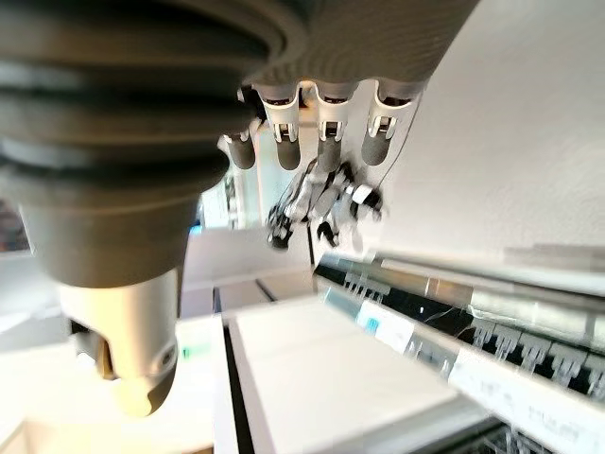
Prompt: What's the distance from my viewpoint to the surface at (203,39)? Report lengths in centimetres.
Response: 5

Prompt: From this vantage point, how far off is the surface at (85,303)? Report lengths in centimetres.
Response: 7

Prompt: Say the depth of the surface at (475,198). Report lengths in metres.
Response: 0.84

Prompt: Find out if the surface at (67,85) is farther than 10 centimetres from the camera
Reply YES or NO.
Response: NO.

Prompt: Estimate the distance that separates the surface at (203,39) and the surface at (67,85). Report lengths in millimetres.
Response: 20

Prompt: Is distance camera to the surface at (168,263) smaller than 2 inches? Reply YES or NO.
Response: NO.

